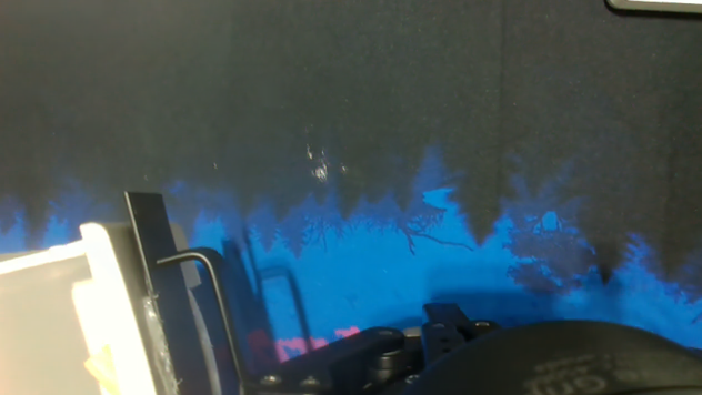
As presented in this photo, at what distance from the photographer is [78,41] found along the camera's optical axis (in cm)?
42.0

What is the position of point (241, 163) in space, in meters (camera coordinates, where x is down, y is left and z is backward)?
(-0.028, 0.089, -0.409)

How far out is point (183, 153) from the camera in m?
0.41

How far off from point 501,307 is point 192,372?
246 millimetres

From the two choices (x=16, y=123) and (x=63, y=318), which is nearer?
(x=63, y=318)

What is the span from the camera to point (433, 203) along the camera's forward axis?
1.309 feet

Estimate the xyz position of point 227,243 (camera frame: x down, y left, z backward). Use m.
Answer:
(0.037, 0.100, -0.408)

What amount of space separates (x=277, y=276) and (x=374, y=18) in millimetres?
223

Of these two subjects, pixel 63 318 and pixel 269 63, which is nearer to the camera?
pixel 63 318

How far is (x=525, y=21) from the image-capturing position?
400 millimetres

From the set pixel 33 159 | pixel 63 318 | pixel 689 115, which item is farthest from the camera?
pixel 33 159

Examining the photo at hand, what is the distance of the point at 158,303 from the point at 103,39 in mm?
285

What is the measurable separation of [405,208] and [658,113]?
0.21 meters

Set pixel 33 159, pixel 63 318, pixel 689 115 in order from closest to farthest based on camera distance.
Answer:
pixel 63 318 → pixel 689 115 → pixel 33 159

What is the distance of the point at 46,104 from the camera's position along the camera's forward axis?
42.0cm

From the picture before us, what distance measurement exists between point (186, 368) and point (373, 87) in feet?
0.84

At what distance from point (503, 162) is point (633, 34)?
14.3cm

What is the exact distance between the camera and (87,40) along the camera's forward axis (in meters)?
0.42

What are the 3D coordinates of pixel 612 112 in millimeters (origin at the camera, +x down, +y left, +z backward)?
(-67, -205, -393)

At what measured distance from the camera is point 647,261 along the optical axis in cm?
38.9

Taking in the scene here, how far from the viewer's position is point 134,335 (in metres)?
0.22

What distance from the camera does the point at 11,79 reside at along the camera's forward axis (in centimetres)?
42.2
